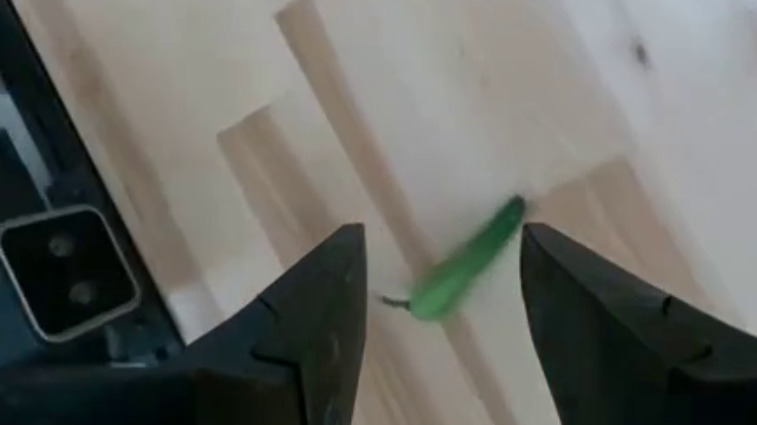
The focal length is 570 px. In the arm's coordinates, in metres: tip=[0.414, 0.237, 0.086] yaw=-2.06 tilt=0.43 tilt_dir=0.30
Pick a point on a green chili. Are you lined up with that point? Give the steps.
Green chili: at (462, 264)
Spot straight below the gripper: (501, 199)
Gap right in the image ≈ -0.012 m
Gap up in the image ≈ -0.022 m
Image right, in the arm's axes = (cos(yaw), sin(yaw)) = (cos(-2.06), sin(-2.06)) = (-0.470, -0.883)
Image up, in the arm's axes = (-sin(yaw), cos(yaw)) = (0.883, -0.470)
Move = gap right × image right + gap up × image up = -0.012 × (-0.470, -0.883) + (-0.022) × (0.883, -0.470) = (-0.014, 0.021) m
Goal = tip + move = (0.414, 0.237) + (-0.014, 0.021) = (0.400, 0.258) m
Length of the move = √((-0.014)² + 0.021²) = 0.025 m
Lined up (within 0.02 m)? 0.025 ≥ 0.02, so no
